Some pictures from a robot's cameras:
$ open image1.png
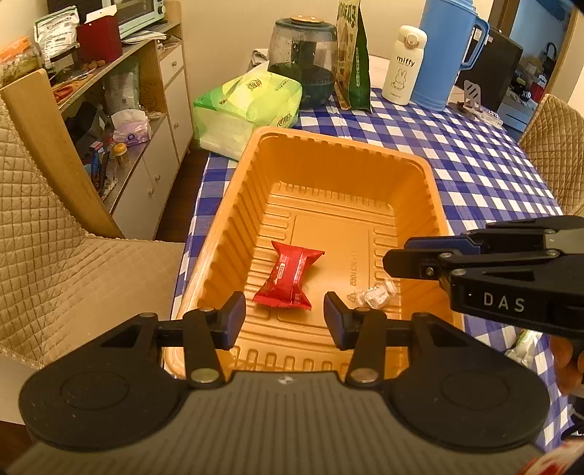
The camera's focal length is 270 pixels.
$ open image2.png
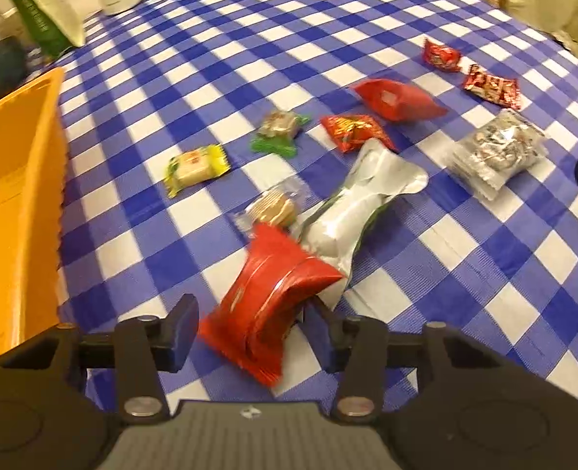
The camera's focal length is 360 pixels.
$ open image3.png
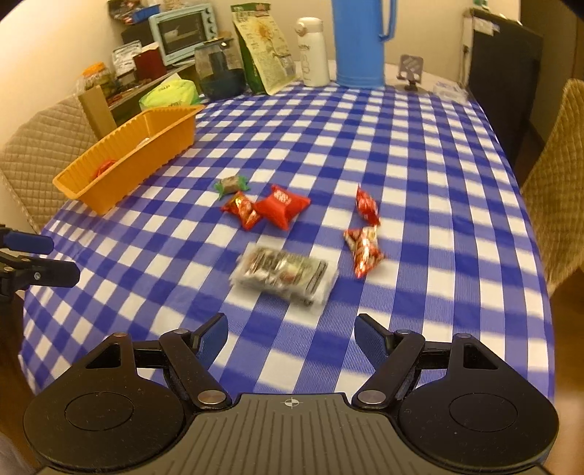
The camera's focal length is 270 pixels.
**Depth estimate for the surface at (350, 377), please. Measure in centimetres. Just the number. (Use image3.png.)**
18.3

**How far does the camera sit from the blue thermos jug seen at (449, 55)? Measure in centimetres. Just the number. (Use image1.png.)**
43.8

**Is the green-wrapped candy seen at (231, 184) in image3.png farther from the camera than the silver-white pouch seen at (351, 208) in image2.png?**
yep

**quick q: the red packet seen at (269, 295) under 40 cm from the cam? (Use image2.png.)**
yep

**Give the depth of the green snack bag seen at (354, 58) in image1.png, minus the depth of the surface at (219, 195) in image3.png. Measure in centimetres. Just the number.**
6.5

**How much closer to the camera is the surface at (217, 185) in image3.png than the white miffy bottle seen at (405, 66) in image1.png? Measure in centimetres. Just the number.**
10.8

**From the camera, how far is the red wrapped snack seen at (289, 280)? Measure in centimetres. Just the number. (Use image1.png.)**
23.0

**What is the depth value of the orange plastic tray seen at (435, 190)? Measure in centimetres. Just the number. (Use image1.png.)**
26.4

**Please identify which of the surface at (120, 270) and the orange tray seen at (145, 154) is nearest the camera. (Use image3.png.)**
surface at (120, 270)

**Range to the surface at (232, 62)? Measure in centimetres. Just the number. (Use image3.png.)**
54.4

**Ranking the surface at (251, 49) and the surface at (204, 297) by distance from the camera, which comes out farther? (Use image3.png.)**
surface at (251, 49)

